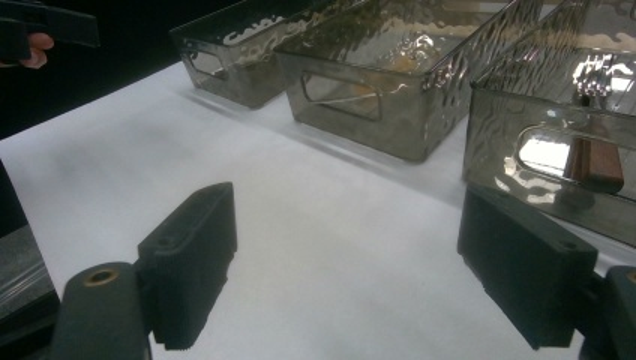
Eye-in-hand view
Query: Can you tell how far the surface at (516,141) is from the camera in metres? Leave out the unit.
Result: 0.189
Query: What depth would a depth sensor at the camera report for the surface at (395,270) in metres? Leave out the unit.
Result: 0.197
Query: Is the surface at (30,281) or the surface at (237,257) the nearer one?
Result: surface at (237,257)
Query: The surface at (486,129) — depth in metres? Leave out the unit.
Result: 0.198
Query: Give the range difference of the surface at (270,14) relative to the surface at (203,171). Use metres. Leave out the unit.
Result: 0.205
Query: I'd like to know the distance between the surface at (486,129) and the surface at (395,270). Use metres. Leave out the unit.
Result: 0.103
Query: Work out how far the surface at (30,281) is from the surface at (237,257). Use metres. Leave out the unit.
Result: 1.360
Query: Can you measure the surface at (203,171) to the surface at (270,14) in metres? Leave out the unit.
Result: 0.329
